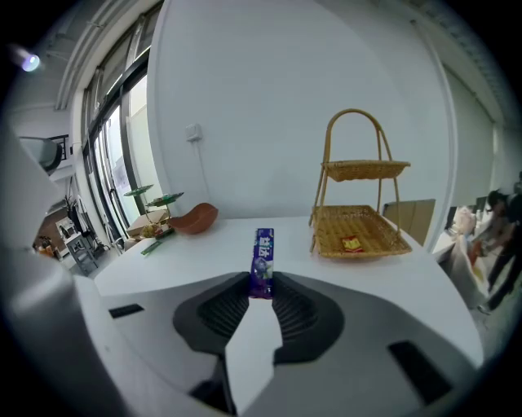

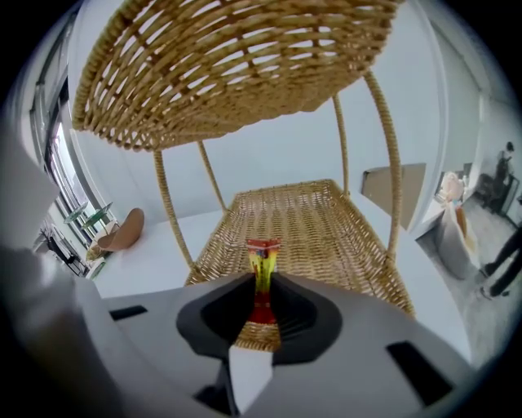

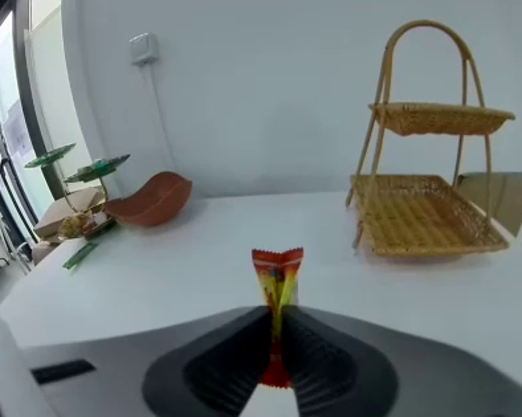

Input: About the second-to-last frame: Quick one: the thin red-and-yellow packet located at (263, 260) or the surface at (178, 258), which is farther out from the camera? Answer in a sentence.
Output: The surface at (178, 258) is the more distant one.
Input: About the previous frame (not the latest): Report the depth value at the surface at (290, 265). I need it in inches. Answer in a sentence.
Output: Its depth is about 5.9 inches.
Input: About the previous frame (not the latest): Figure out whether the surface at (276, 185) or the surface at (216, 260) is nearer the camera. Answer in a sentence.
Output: The surface at (216, 260) is closer.
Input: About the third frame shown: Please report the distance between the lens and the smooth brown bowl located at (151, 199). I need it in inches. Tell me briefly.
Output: Depth: 23.2 inches.
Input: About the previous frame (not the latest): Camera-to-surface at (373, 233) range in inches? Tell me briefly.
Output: Depth: 4.4 inches.
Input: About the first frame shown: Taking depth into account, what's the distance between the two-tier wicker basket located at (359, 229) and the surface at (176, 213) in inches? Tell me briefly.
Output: Around 40.8 inches.
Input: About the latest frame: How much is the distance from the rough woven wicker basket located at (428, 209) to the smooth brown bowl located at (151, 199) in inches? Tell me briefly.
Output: About 28.6 inches, straight-line.
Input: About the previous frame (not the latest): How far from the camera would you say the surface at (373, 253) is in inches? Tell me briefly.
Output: About 4.1 inches from the camera.
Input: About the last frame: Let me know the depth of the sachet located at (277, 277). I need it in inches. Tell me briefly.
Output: 4.8 inches or so.
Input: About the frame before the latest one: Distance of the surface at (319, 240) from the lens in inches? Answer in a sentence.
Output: I'd estimate 6.7 inches.
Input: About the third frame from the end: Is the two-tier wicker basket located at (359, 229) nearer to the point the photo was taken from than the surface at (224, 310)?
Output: no
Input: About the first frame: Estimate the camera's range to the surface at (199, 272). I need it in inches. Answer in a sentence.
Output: It's 11.9 inches away.
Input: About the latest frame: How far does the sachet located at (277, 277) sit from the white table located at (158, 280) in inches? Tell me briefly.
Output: About 11.8 inches apart.
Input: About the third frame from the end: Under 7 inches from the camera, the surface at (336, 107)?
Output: no
